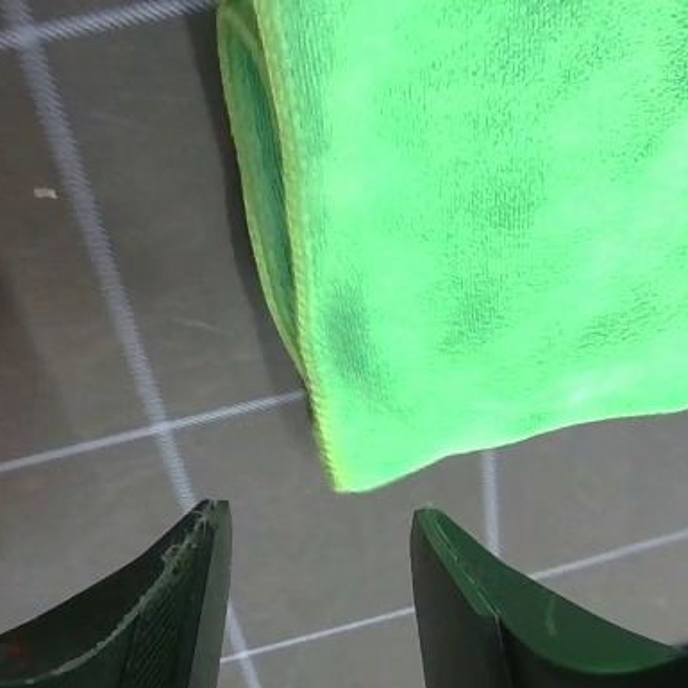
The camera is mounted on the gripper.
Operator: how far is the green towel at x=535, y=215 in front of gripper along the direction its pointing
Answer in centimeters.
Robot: 7.7
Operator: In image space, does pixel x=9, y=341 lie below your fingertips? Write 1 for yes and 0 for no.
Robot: 0
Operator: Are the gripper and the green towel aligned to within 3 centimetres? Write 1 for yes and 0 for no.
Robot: 0
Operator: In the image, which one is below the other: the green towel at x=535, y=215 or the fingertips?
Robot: the fingertips
